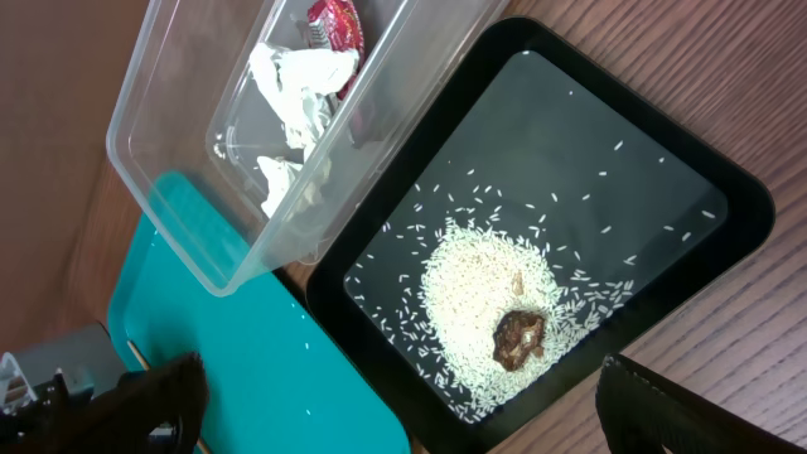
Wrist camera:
To be level with the black tray at (733, 194), the gripper must still advance six inches.
To reach the black tray at (733, 194), the hand has to go right.
